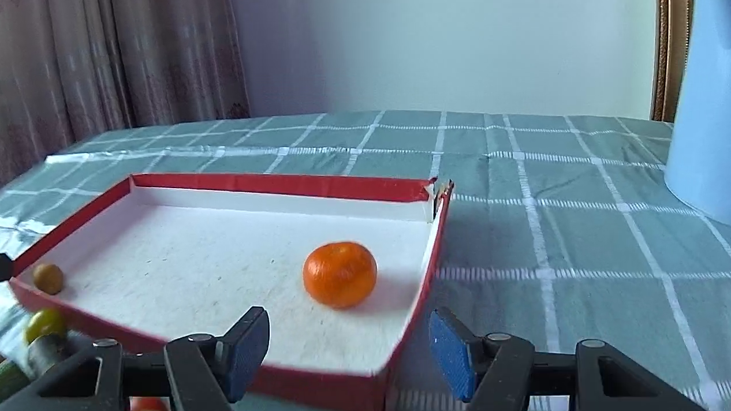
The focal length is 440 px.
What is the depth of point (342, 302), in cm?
25.4
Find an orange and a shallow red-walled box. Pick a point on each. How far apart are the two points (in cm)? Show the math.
Orange: at (340, 272), depth ~ 25.0 cm
Shallow red-walled box: at (167, 256), depth ~ 33.2 cm
Offset across the image ~ 14.4 cm
Depth offset = 33.2 - 25.0 = 8.2 cm
Total distance = sqrt(offset across the image**2 + depth offset**2) = sqrt(14.4**2 + 8.2**2) = 16.6 cm
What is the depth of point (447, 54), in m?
1.04
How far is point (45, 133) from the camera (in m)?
0.87
